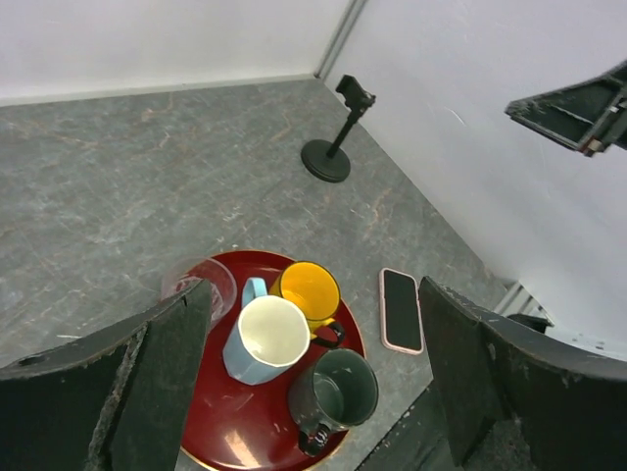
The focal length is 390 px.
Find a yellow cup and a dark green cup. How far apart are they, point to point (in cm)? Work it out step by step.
Yellow cup: pixel (306, 284), depth: about 55.9 cm
Dark green cup: pixel (334, 396), depth: about 51.6 cm
Offset across the image: about 15.2 cm
Depth offset = 55.9 - 51.6 = 4.3 cm
Total distance = sqrt(offset across the image^2 + depth offset^2) = sqrt(15.2^2 + 4.3^2) = 15.8 cm
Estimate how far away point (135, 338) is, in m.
0.089
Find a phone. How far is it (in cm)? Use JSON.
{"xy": [402, 323], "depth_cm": 64.9}
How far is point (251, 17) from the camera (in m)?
0.766
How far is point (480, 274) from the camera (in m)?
0.836
